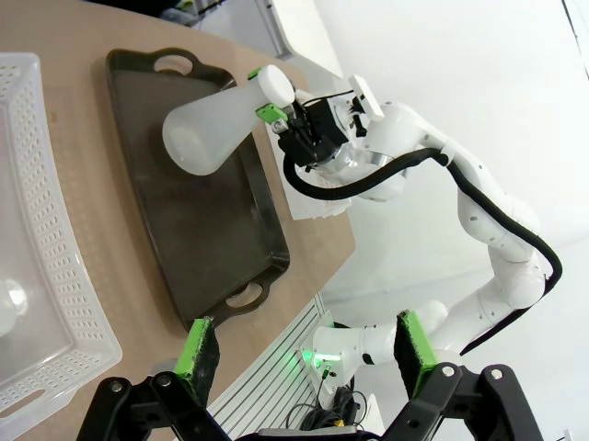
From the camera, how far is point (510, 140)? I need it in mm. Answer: 1300 mm
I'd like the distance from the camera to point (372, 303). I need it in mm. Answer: 1940 mm
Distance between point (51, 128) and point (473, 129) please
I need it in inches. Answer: 61.8 in
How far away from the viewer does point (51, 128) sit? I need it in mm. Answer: 285 mm
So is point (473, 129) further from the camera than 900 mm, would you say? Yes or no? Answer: yes
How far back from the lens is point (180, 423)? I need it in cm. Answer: 7.8 cm
